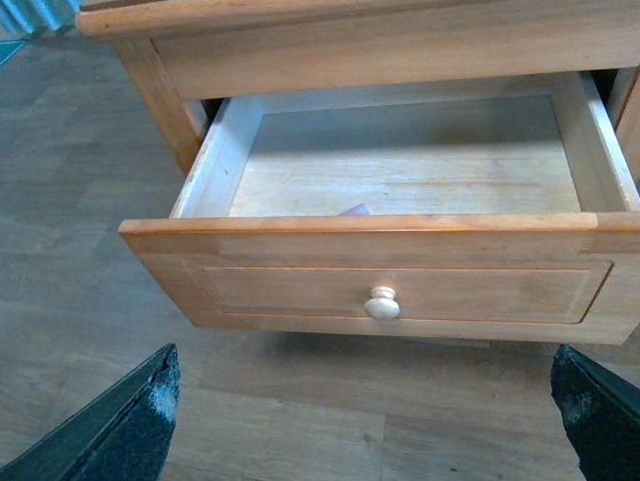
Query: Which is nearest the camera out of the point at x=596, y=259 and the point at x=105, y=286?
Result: the point at x=596, y=259
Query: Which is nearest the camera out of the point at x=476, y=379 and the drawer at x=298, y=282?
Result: the drawer at x=298, y=282
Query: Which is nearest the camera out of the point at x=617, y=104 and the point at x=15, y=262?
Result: the point at x=617, y=104
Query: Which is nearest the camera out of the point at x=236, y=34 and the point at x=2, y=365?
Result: the point at x=236, y=34
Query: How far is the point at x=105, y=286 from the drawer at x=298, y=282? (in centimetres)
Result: 64.1 cm
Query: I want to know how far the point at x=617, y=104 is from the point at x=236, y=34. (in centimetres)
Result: 30.6 cm
